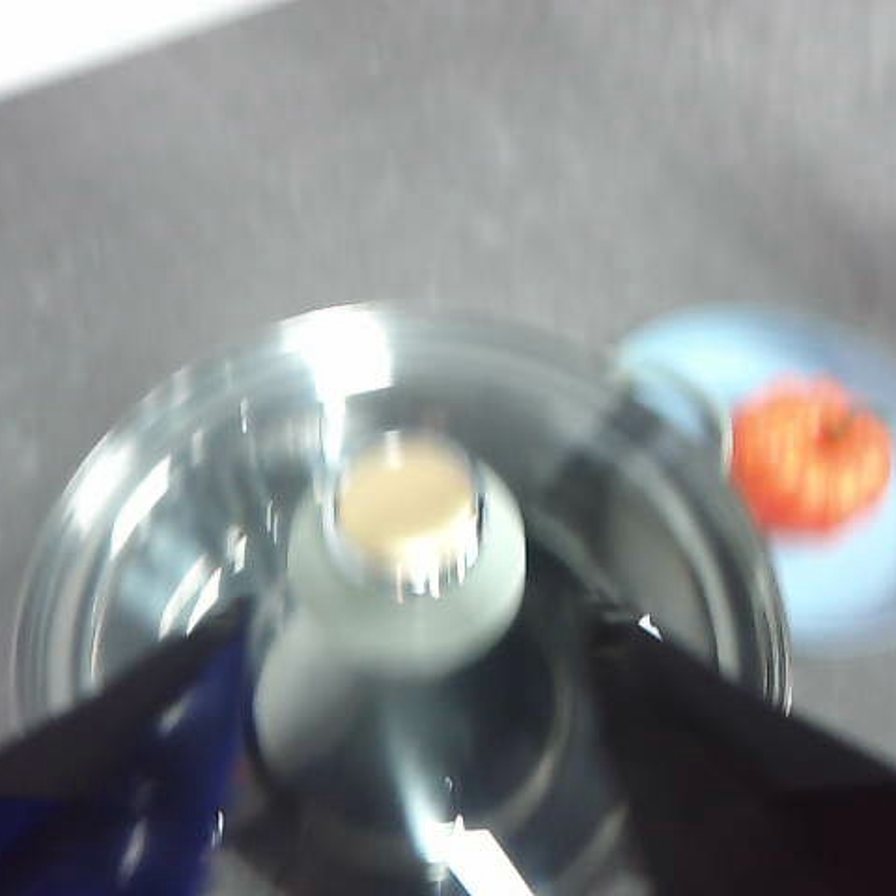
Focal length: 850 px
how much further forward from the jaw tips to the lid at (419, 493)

9.4 centimetres from the fingertips.

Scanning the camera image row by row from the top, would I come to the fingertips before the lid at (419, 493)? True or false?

False.

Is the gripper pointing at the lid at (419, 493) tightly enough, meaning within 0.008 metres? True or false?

False.

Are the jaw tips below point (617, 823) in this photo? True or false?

False.

